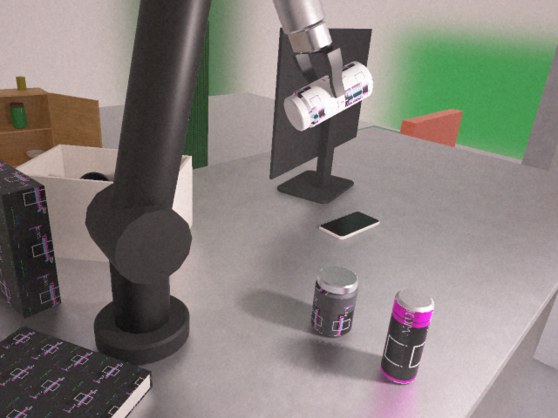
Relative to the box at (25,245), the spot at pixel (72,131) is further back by 66.5 inches.
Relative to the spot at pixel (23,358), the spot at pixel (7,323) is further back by 4.0 inches.
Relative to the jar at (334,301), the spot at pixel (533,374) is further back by 41.3 inches.
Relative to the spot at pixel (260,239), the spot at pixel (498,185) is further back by 19.0 inches.
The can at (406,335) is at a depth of 24.5 inches.
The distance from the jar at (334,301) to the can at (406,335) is 5.0 inches.
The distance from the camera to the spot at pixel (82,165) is 40.5 inches.
